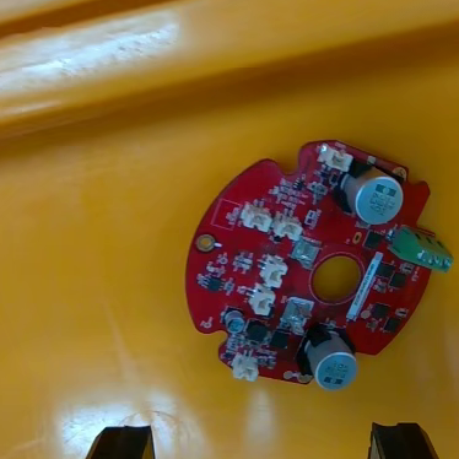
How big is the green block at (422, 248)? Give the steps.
Real size ≈ 2.0 cm
Edge pixels: (393, 239), (451, 258)
Size in pixels = √((451 − 393)² + (258 − 239)²) = 61 px
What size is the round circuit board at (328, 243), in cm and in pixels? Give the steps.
Real size ≈ 9.2 cm
Edge pixels: (220, 352), (404, 167)
Size in pixels = √((404 − 220)² + (352 − 167)²) = 261 px
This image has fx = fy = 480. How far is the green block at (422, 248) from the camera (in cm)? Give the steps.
Depth = focal length × real size / size in pixels = 480 × 2.0 / 61 = 15.7 cm
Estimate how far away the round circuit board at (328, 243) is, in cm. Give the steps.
Depth = focal length × real size / size in pixels = 480 × 9.2 / 261 = 16.9 cm
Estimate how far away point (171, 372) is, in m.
0.188
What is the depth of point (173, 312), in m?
0.181
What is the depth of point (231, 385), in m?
0.192
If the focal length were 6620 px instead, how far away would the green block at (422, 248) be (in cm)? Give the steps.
Depth = focal length × real size / size in pixels = 6620 × 2.0 / 61 = 217.0 cm
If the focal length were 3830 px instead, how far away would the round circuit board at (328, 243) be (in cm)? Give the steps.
Depth = focal length × real size / size in pixels = 3830 × 9.2 / 261 = 135.0 cm
